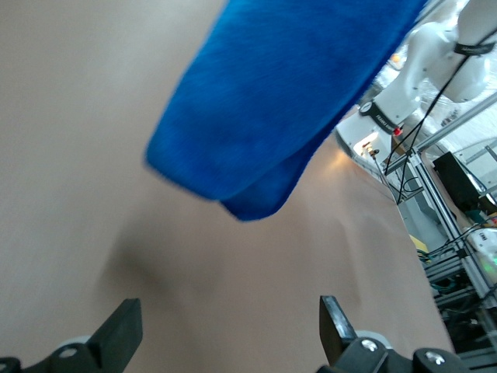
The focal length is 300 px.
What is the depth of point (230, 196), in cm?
22.7
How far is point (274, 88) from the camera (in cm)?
19.9
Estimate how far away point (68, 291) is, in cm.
26.1
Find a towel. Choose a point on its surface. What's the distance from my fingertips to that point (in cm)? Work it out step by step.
Where the fingertips would meet: at (232, 303), depth: about 16.4 cm
Towel: at (280, 69), depth: about 19.5 cm
Forward = object depth - fingertip depth = 19.5 - 16.4 = 3.1 cm
Right of the fingertips: about 3.0 cm
Down from the fingertips: about -14.0 cm
Distance = sqrt(forward^2 + right^2 + down^2) = sqrt(3.1^2 + 3.0^2 + (-14.0)^2) = 14.6 cm
